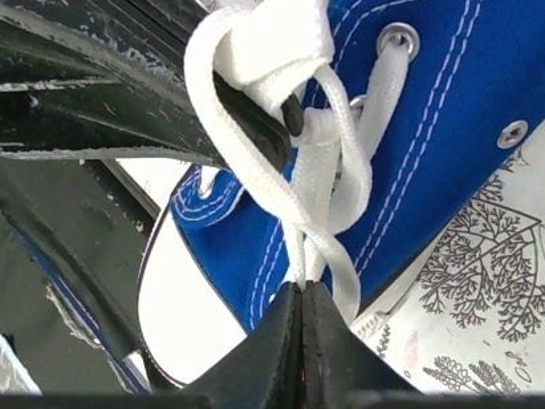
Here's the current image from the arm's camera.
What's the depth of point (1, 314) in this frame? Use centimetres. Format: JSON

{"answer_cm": 32.7}

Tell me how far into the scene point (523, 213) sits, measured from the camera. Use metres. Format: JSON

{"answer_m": 0.175}

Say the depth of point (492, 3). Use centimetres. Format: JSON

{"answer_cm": 11.9}

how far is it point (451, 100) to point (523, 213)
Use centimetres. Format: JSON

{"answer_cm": 6.5}

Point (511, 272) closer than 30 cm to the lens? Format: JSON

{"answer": true}

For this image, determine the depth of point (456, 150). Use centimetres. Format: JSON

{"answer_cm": 13.6}

